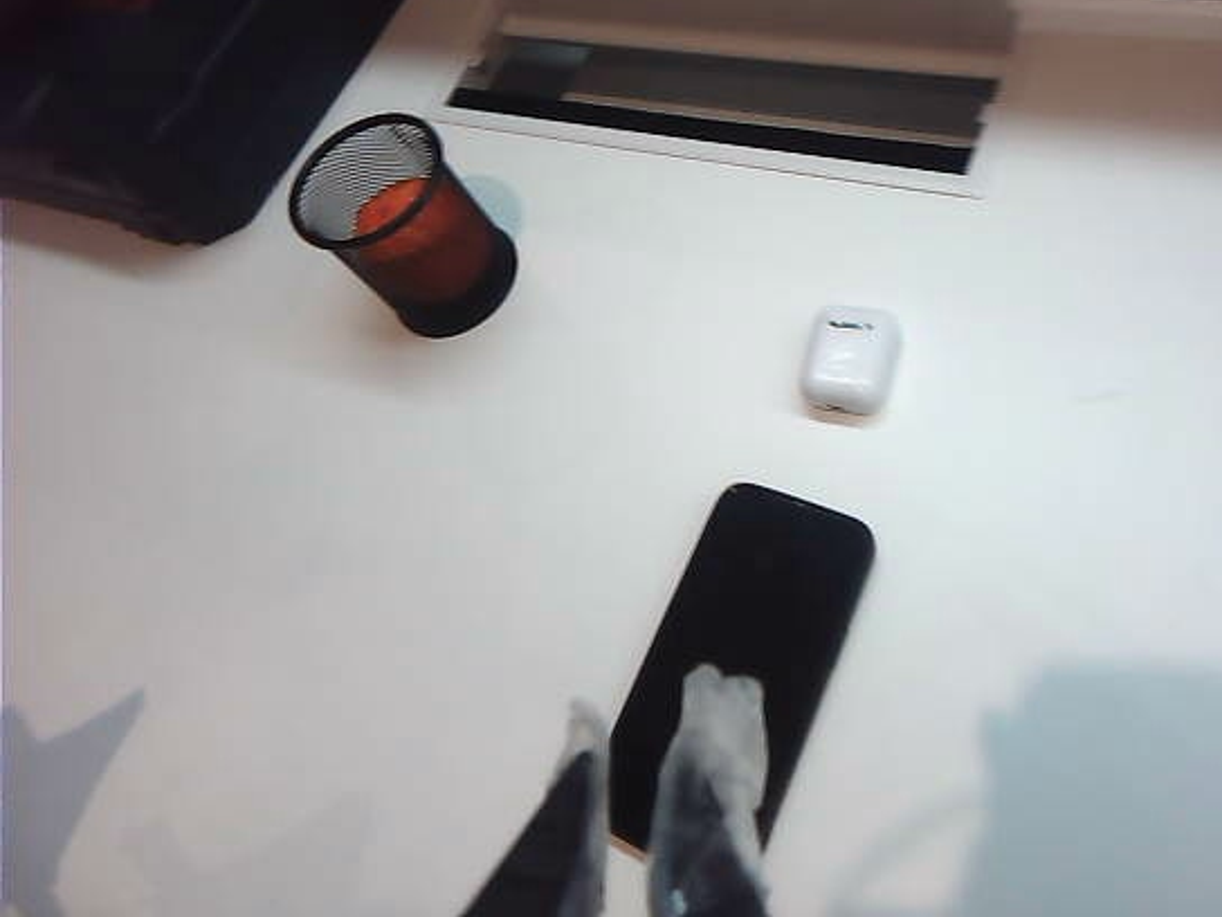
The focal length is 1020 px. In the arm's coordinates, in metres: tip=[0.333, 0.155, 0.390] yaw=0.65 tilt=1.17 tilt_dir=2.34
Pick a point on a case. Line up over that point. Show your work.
Case: at (852, 356)
Where the gripper would land: below the picture
Error right in the picture ≈ -0.026 m
Error up in the picture ≈ 0.270 m
Picture right, in the arm's axes = (cos(yaw), sin(yaw)) = (cos(0.65), sin(0.65)) = (0.796, 0.605)
Picture up, in the arm's axes = (-sin(yaw), cos(yaw)) = (-0.605, 0.796)
Move = error right × picture right + error up × picture up = -0.026 × (0.796, 0.605) + 0.270 × (-0.605, 0.796) = (-0.184, 0.199) m
New position = tip + move = (0.333, 0.155) + (-0.184, 0.199) = (0.149, 0.354) m
Length of the move = √((-0.184)² + 0.199²) = 0.271 m
Lined up to begin with (within 0.02 m)? 0.271 ≥ 0.02, so no
